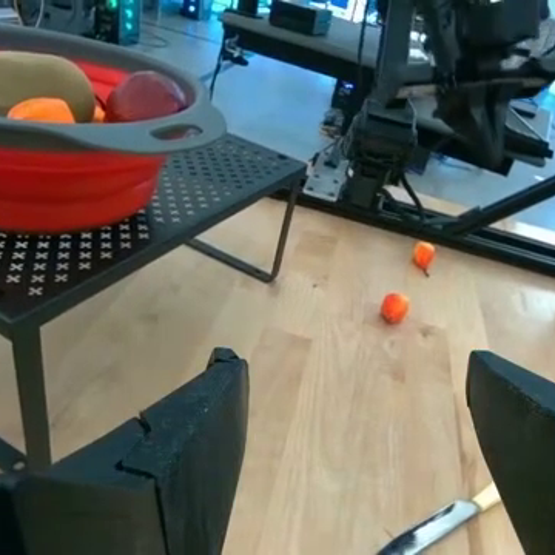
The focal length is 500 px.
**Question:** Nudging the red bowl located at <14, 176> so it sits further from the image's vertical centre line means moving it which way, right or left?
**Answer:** left

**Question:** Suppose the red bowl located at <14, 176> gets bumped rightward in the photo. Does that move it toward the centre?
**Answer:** yes

